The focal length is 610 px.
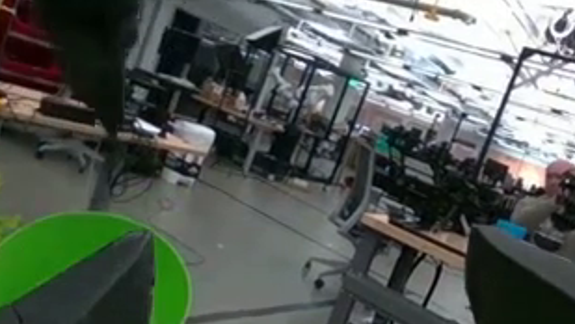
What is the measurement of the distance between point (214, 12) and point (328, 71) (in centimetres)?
108.5

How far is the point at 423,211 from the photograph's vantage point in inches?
112.72

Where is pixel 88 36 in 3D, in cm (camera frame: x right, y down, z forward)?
(-11.4, -7.2, 33.5)

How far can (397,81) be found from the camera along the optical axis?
4806 mm

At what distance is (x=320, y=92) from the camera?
512.0cm

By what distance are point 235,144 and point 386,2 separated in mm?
1732

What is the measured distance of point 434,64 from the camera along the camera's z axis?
4588mm

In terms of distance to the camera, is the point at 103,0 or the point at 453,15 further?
the point at 453,15

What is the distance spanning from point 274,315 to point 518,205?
1413 mm

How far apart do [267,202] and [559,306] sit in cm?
518.9

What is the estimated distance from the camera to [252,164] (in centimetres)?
526.8

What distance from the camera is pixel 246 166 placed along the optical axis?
527.7 centimetres

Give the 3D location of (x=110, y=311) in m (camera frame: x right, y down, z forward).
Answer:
(-0.024, 0.020, 0.080)

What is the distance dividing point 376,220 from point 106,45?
93.78 inches

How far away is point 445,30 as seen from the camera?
444.4 centimetres

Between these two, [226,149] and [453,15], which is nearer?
[453,15]

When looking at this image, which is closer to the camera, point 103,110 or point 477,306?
point 477,306

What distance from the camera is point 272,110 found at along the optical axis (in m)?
5.215

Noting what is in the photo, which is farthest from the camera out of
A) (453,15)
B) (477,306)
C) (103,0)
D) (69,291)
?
(453,15)

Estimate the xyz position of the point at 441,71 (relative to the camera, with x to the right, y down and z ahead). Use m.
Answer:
(1.135, -0.673, 4.541)

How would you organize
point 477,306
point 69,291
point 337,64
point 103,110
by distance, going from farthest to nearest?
point 337,64 > point 103,110 > point 477,306 > point 69,291

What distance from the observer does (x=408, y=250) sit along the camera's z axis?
2.966 metres

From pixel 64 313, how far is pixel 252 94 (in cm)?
518.5
